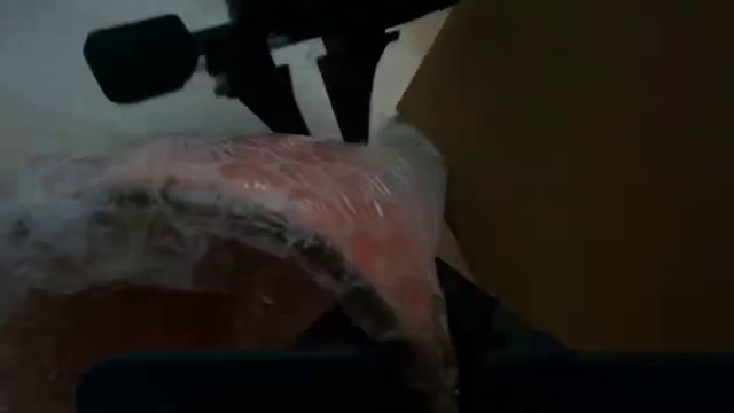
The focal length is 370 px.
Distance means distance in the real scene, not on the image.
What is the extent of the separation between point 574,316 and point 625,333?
23 millimetres

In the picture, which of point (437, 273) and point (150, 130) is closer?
point (437, 273)

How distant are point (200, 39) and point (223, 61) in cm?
1.4

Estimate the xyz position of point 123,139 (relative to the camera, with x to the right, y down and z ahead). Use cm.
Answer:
(-15.8, -4.5, 23.9)

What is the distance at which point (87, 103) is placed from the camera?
0.808ft

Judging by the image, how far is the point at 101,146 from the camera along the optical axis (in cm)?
23.0

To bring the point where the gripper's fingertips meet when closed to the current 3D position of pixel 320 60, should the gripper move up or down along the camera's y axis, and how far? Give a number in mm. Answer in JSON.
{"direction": "up", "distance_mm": 110}

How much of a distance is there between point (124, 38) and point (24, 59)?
14.7 centimetres

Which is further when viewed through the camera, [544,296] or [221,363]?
[544,296]

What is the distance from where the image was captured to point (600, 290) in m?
0.175

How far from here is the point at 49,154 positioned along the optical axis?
0.697ft

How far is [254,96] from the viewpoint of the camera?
202 mm

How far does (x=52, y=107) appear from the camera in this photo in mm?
234

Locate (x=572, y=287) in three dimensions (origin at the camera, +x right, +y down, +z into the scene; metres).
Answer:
(0.103, 0.040, 0.185)

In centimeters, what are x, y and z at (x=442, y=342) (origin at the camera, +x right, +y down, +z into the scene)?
(1.4, 2.5, 6.8)

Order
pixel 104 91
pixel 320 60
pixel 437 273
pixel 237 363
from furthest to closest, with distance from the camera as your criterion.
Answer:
pixel 320 60
pixel 104 91
pixel 437 273
pixel 237 363

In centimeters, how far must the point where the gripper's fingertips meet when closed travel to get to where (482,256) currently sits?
14.2

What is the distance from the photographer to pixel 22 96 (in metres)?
0.229

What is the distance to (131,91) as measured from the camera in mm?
168

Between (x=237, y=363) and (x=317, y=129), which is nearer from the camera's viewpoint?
(x=237, y=363)

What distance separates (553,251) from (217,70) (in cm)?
19.9

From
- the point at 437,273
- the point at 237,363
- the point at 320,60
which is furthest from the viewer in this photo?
the point at 320,60

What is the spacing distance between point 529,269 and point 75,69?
0.328 metres

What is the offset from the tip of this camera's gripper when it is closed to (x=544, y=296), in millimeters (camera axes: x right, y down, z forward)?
(85, 29, 90)

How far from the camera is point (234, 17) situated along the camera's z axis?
18.8 centimetres

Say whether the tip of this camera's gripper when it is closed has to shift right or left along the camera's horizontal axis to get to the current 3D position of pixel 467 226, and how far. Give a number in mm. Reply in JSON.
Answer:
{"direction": "right", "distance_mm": 55}

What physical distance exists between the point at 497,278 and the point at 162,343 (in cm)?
18.4
